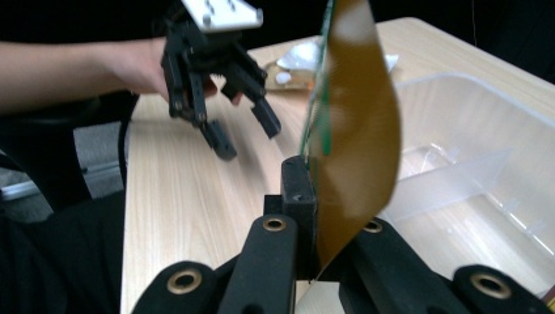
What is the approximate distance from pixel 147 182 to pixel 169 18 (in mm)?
182

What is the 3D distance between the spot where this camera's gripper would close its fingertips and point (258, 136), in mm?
270

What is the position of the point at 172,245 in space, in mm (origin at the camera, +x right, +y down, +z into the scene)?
(-101, 85, 273)

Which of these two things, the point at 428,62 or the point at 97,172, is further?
the point at 97,172

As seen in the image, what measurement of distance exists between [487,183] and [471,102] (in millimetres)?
81

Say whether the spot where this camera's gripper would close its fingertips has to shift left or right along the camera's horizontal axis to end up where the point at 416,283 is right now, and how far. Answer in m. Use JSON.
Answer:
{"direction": "right", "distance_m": 0.018}

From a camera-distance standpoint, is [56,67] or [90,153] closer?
[56,67]

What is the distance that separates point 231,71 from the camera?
290 mm

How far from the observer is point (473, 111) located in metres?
0.28

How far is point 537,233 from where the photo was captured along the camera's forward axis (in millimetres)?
247

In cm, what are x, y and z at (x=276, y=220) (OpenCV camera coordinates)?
(0.0, 1.6, 7.2)

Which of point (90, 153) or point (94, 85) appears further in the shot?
point (90, 153)

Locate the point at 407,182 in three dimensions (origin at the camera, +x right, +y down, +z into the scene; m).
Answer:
(0.107, 0.021, 0.233)

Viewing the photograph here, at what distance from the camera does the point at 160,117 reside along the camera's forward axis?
42.7cm

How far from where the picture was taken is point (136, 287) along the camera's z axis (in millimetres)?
247

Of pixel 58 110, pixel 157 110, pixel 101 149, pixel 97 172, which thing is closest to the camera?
pixel 58 110

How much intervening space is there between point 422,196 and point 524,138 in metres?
0.10

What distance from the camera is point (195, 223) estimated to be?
0.948ft

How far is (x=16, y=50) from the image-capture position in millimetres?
327

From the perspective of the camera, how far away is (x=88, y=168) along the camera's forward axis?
1394 millimetres

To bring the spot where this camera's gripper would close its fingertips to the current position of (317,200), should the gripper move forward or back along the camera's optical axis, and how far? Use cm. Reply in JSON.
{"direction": "back", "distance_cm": 3.2}

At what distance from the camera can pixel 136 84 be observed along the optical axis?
318 millimetres

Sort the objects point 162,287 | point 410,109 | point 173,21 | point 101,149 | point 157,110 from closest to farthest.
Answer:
point 162,287, point 173,21, point 410,109, point 157,110, point 101,149

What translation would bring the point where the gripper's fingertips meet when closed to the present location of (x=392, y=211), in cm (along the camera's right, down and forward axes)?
(9.7, 4.4, 14.9)

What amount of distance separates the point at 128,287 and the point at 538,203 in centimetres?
36.1

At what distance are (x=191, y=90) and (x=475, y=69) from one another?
1.470ft

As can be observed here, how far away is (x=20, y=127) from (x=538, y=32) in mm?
1490
